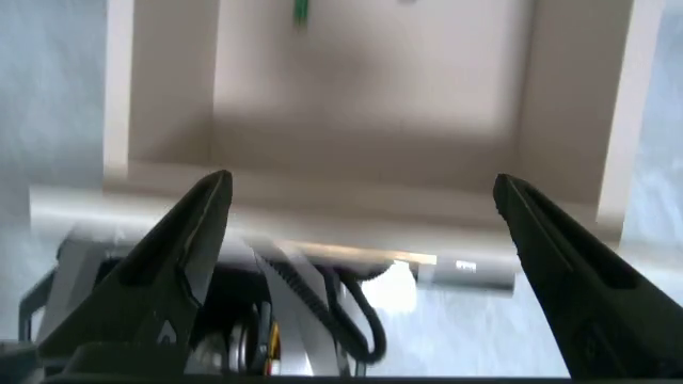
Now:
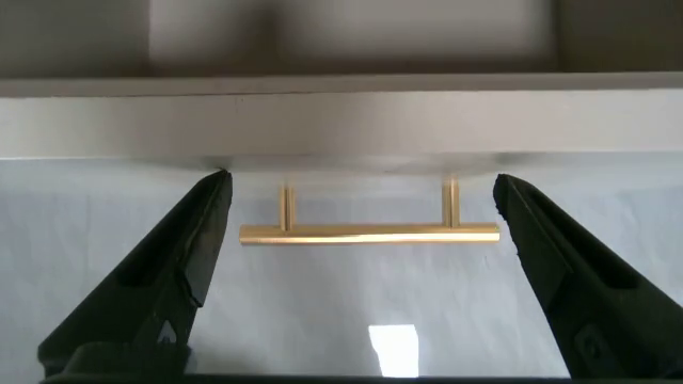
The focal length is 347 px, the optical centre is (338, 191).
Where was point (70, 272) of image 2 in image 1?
hidden
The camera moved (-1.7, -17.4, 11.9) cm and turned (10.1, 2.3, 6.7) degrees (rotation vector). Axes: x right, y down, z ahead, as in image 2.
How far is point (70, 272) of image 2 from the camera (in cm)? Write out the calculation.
In image 1: hidden, so can't triangulate
Depth by eye ≈ 66.7 cm
